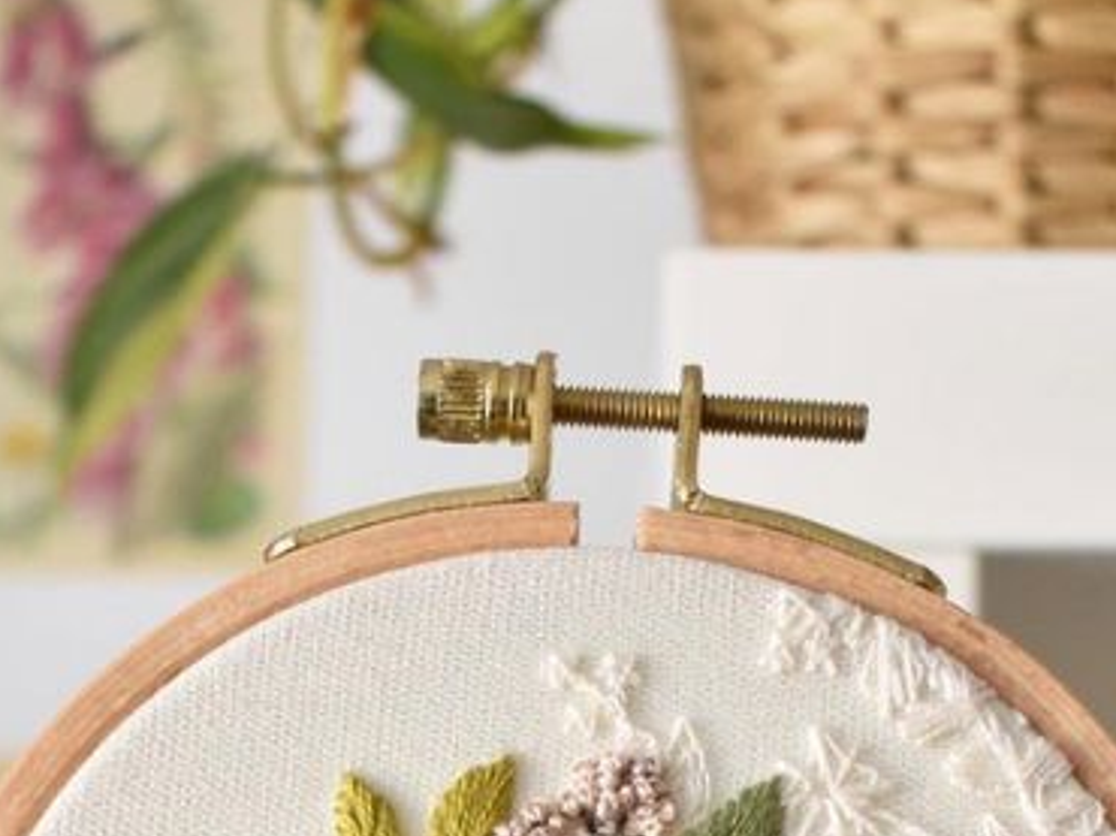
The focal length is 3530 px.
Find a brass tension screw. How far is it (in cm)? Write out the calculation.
Location: (604, 405)
Endpoints: (417, 393), (870, 418)
Apparent span = sqrt((870 - 417)**2 + (418 - 393)**2) = 454 px
Physical span ~ 3.6 cm
Distance = focal length * physical span / apparent span = 3530 * 3.6 / 454 = 28.0 cm
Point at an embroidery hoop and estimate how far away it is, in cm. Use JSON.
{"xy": [275, 599], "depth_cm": 27.8}
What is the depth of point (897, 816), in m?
0.279
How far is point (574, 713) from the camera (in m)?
0.277
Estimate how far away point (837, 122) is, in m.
0.344
